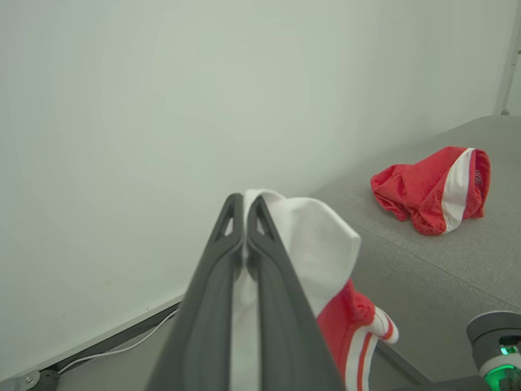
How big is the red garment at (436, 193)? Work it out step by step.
Actual size ≈ 12.3 cm
Edge pixels: (425, 159), (449, 231)
Apparent size = √((449 − 425)² + (231 − 159)²) = 76 px
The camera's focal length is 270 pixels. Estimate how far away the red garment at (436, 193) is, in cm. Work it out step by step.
Depth = focal length × actual size / apparent size = 270 × 12.3 / 76 = 43.7 cm
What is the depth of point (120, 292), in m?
0.606
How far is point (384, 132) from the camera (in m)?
0.936
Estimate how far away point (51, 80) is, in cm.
41.0
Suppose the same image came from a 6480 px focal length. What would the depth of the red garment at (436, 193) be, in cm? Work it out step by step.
Depth = focal length × actual size / apparent size = 6480 × 12.3 / 76 = 1048.7 cm
